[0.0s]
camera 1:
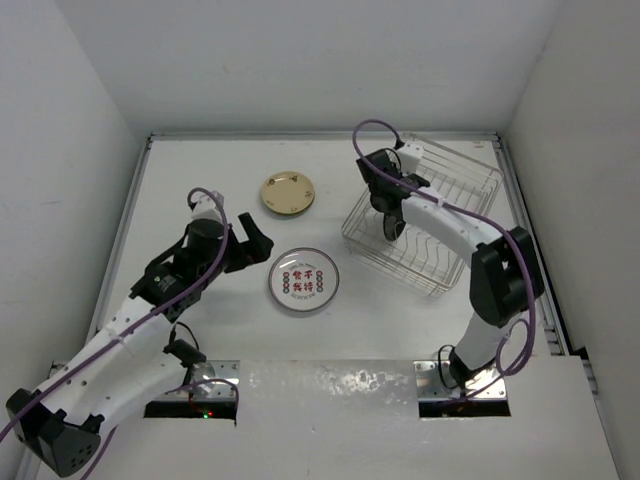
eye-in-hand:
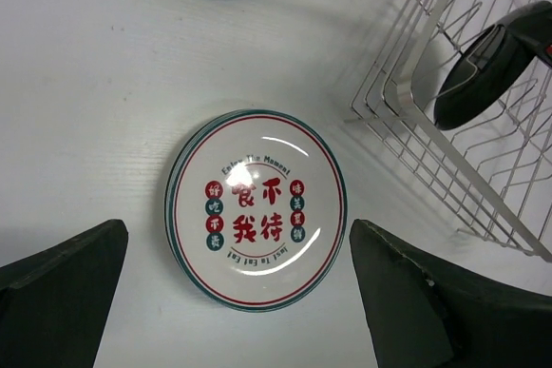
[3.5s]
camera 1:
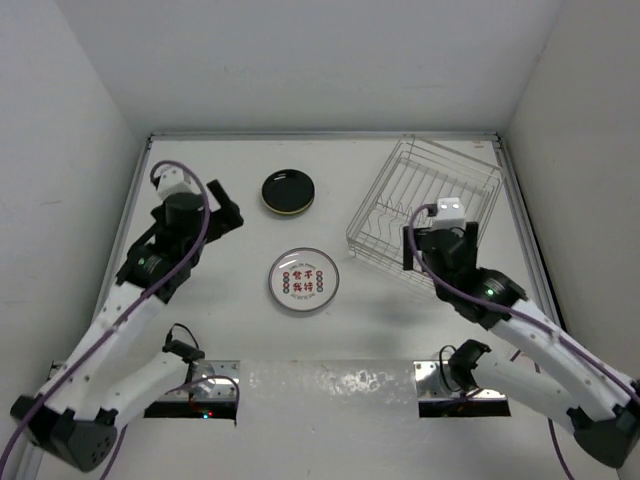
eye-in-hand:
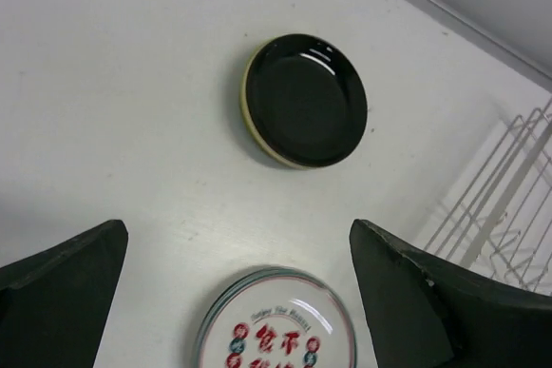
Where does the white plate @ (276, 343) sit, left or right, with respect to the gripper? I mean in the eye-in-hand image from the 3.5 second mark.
Right
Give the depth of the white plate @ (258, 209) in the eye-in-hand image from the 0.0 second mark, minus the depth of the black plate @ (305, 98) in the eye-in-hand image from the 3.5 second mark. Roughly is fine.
-89 mm
